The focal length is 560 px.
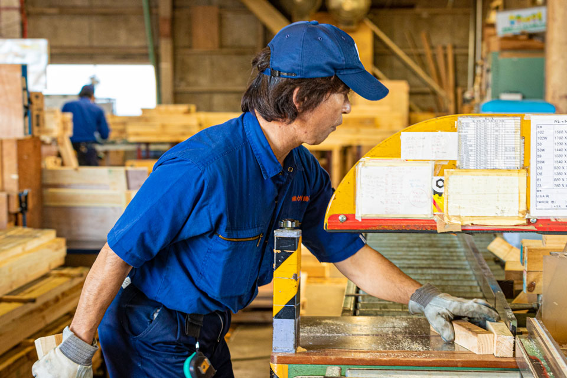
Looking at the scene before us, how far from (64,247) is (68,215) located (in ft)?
1.93

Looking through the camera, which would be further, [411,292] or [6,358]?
[6,358]

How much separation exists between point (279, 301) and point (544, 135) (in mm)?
838

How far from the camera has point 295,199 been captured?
1.85 m

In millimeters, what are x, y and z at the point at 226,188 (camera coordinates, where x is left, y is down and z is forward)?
(159, -1, 1562)

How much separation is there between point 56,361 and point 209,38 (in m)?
10.5

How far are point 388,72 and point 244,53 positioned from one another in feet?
9.59

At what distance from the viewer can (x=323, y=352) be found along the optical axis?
5.05ft

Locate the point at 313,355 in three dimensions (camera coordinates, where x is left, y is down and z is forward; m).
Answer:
(-0.08, 0.45, 1.52)

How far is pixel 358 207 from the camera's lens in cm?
156

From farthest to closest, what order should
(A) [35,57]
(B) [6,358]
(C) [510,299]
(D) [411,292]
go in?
(A) [35,57]
(B) [6,358]
(C) [510,299]
(D) [411,292]

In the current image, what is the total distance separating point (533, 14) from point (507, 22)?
28cm

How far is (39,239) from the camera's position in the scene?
3.23 m

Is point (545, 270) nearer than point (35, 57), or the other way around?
point (545, 270)

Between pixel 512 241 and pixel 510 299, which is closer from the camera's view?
pixel 510 299

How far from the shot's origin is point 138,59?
455 inches

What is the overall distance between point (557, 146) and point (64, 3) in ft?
39.1

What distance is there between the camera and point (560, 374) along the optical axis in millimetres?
1170

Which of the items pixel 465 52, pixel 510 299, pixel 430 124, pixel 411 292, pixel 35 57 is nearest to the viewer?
pixel 430 124

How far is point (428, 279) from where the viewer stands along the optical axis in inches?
100

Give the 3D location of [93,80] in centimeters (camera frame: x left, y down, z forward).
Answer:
(284, -163, 839)

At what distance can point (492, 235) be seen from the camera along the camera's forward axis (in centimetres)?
340

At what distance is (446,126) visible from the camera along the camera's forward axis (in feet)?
4.99
